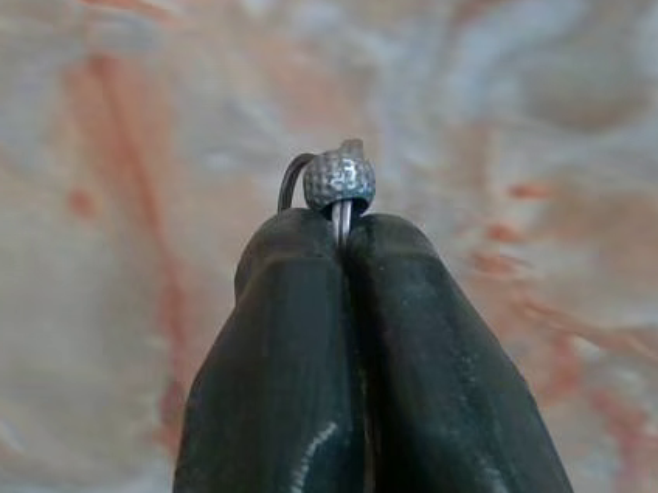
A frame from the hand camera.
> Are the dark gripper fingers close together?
Yes, the two fingers are nearly touching along their length.
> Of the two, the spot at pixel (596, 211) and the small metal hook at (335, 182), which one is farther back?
The spot at pixel (596, 211).
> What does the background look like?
A blurry, mottled surface in grey, beige and reddish-orange
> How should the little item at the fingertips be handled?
Keep a gentle but steady grip on its thin metal part so that it doesn't slip out or bend.
